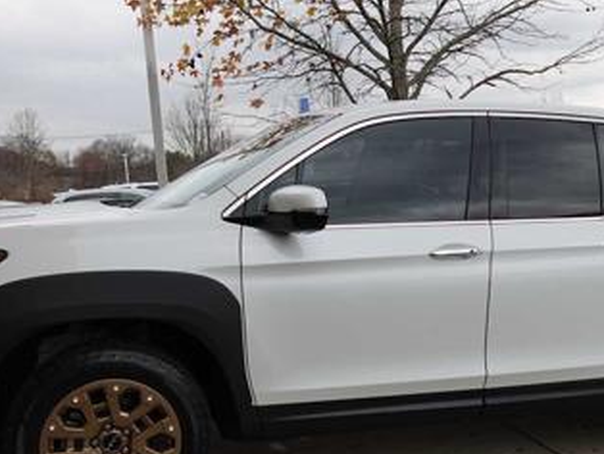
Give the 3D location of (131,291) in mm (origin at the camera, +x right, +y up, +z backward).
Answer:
(-690, -267, -3701)

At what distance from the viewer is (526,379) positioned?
163 inches

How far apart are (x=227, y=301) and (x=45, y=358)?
0.78m

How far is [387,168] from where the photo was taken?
412 cm

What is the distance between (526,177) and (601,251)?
51cm

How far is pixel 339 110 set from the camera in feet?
14.1

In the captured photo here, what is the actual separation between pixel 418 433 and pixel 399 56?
3.74 metres

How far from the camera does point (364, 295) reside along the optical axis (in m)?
3.89

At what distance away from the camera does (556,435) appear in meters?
5.08

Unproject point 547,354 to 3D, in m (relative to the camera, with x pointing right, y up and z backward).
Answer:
(1.18, -0.62, -4.16)

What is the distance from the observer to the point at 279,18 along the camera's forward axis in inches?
303

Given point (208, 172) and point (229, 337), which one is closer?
point (229, 337)

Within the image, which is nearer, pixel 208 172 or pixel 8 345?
pixel 8 345

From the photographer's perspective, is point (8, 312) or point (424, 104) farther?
point (424, 104)

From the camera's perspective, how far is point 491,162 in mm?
4260

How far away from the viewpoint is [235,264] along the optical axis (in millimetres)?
3814

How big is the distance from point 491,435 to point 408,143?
1.95 meters

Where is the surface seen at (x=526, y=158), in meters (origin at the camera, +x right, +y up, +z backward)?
(1.11, 0.34, -4.32)

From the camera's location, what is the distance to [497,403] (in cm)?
413

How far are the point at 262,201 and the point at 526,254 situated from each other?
1265 mm

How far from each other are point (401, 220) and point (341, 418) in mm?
939
